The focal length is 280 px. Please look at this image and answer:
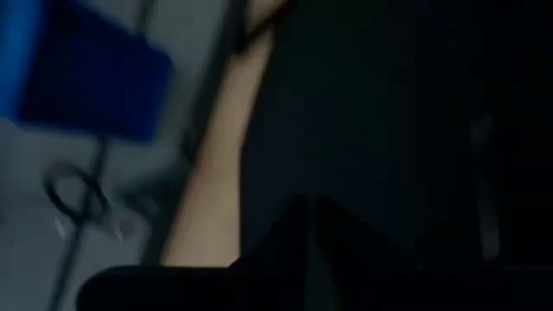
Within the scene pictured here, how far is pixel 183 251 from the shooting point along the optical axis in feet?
1.032

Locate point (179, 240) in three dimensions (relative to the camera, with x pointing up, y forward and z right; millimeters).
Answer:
(-94, 318, -113)

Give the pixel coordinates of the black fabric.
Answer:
(415, 130)

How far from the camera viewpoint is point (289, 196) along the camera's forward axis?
9.31 inches

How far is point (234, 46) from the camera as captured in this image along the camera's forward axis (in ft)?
1.029

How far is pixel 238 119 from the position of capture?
30.9cm

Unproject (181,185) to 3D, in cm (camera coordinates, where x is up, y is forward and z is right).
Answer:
(-3.1, 31.9, -11.1)

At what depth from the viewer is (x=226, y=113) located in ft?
1.027

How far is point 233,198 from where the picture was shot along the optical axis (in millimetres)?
304

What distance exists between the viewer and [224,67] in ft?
1.037

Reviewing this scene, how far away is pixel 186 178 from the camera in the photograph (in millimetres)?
318
